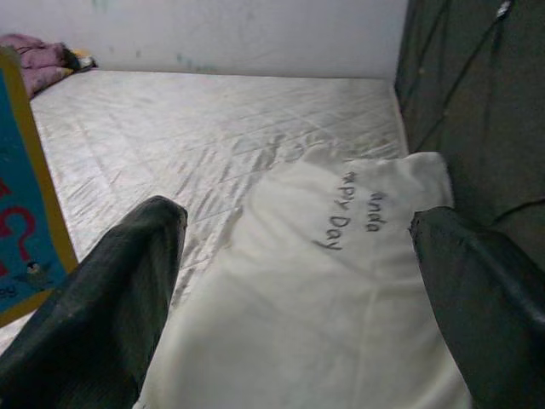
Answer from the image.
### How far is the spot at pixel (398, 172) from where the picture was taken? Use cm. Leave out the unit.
50.5

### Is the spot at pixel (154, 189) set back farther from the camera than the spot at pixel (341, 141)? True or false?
false

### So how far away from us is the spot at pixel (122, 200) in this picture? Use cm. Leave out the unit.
73.7

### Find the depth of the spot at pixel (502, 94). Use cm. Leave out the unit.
37.7

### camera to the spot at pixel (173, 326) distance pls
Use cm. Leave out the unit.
37.2

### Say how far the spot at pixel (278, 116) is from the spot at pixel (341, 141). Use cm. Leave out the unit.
23.8

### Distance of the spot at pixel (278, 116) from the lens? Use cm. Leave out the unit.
104.1

